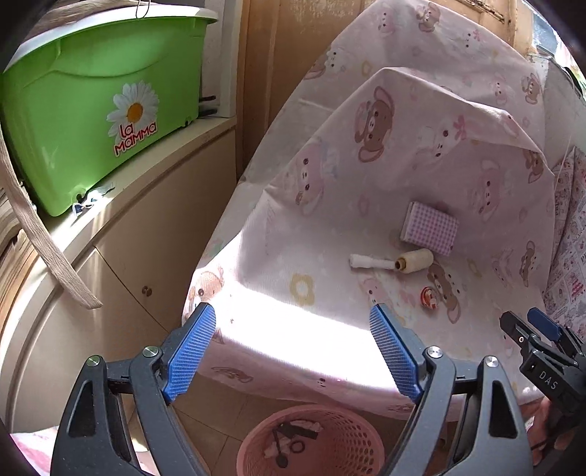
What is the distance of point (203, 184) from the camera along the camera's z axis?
46.9 cm

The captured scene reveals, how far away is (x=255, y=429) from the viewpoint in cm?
26.0

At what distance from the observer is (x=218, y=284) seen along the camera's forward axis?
0.19m

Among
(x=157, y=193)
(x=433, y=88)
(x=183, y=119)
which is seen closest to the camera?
(x=433, y=88)

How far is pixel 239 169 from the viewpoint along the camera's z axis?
70.9cm

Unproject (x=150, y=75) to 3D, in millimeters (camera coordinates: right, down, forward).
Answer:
(-231, -277, 235)

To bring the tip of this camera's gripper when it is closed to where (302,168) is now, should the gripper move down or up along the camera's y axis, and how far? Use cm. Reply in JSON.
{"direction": "up", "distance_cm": 11.8}

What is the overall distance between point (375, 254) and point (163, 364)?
9.41 inches

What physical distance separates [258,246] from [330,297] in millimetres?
85

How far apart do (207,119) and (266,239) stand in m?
0.41

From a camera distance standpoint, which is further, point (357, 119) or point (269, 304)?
point (357, 119)

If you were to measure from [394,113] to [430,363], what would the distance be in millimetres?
266

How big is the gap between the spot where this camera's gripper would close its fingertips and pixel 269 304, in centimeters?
7.1

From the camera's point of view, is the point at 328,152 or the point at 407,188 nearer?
the point at 328,152

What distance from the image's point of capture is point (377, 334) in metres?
0.10

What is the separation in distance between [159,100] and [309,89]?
267 mm

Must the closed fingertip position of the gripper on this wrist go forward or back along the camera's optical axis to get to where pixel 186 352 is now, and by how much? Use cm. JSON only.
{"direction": "back", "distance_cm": 5.3}

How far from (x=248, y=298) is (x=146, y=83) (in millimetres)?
371

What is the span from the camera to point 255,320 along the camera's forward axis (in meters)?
0.18

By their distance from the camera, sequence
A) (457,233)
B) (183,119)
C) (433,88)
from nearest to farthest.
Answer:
(433,88) → (457,233) → (183,119)

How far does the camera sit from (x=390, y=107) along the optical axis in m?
0.22

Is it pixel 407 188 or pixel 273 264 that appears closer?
pixel 273 264

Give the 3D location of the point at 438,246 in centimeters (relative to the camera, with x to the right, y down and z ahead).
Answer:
(18.8, 0.2, 24.3)

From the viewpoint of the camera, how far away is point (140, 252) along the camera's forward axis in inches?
13.16

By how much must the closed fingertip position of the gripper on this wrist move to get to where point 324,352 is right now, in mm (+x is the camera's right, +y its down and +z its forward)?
(28, 55, 41)

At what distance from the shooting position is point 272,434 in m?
0.40

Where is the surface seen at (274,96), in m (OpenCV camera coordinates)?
(-0.050, -0.441, 0.564)
